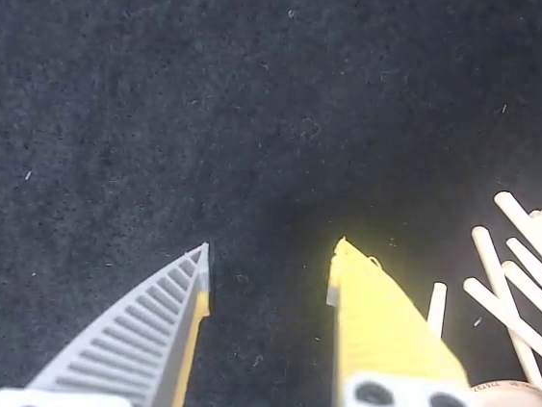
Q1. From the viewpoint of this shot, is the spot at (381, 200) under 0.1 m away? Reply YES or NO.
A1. NO.

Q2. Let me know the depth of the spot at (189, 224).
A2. Around 15.1 cm.

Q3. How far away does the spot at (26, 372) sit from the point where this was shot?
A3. Around 16.2 cm.

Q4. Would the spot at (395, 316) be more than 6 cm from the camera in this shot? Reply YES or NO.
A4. YES.

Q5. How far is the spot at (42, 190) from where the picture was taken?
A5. Around 14.5 cm.

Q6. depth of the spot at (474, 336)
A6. Around 17.2 cm.

